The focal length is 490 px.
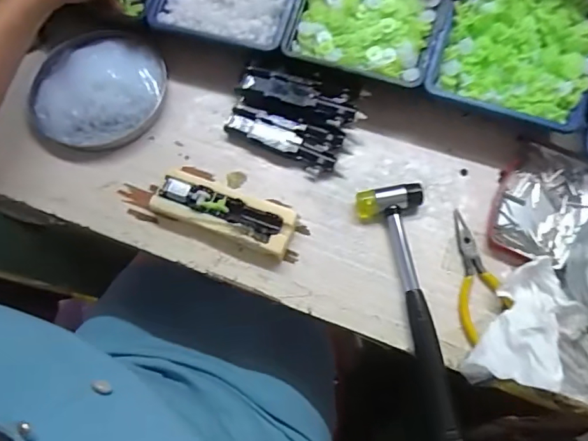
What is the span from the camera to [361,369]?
3.078ft

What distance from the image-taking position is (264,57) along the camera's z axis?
1.630 ft

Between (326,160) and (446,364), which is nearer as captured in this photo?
(446,364)

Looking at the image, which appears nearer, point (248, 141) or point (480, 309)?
point (480, 309)

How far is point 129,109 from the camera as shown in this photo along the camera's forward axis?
524 millimetres

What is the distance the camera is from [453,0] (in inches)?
18.92

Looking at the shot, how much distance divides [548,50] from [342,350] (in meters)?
0.646

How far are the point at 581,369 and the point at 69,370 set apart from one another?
1.304 feet

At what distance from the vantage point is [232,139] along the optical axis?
1.687 feet

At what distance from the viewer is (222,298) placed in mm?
610

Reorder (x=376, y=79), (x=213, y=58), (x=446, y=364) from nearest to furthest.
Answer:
1. (x=446, y=364)
2. (x=376, y=79)
3. (x=213, y=58)

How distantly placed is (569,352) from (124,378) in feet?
1.176

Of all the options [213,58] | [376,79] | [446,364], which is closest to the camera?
[446,364]

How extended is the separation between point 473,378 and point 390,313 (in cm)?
8.7

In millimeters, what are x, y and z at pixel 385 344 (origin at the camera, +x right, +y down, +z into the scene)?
(82, 111, 440)

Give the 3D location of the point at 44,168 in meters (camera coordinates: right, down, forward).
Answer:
(-0.263, -0.055, 0.517)

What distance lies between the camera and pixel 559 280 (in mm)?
436

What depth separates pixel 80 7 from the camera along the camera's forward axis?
21.36 inches

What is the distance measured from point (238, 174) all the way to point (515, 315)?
289 mm

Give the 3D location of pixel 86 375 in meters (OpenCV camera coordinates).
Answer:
(-0.132, 0.099, 0.313)

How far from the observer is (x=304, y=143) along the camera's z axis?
49.6cm

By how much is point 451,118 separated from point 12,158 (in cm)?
46.8

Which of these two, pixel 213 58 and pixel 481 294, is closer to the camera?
pixel 481 294
